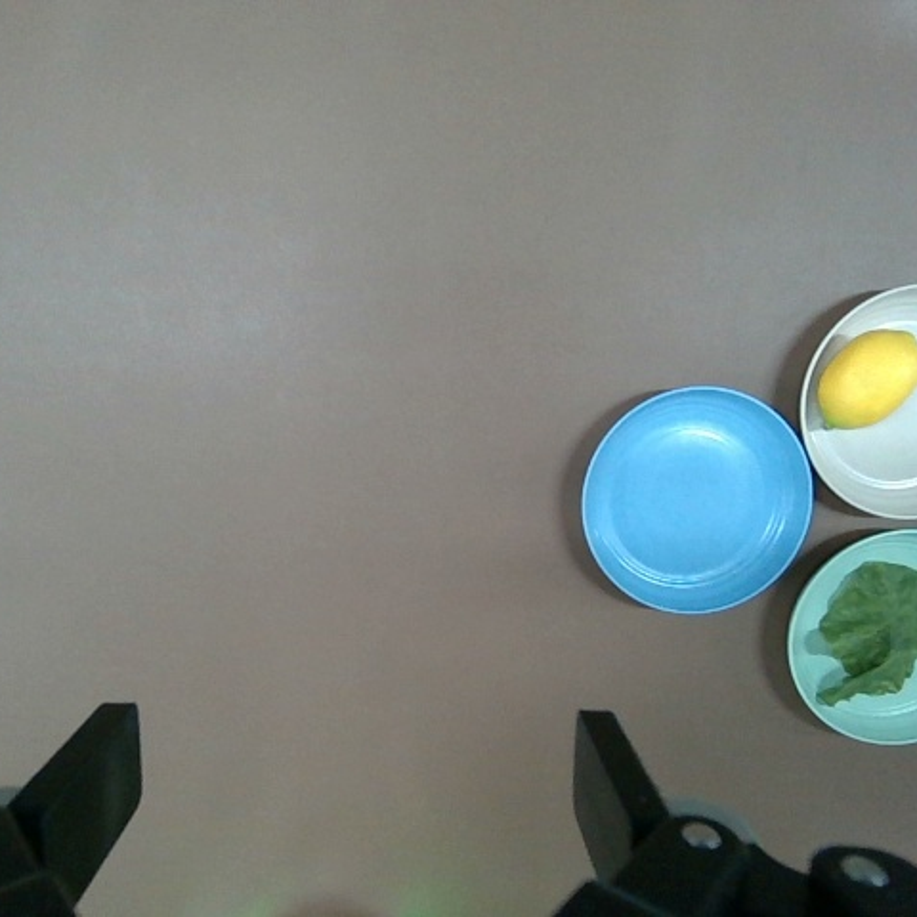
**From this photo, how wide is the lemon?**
For the lemon, the width is 6.2 cm.

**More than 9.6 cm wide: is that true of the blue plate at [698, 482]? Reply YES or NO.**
YES

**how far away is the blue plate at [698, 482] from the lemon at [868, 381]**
The direct distance between the lemon at [868, 381] and the blue plate at [698, 482] works out to 15.1 cm.

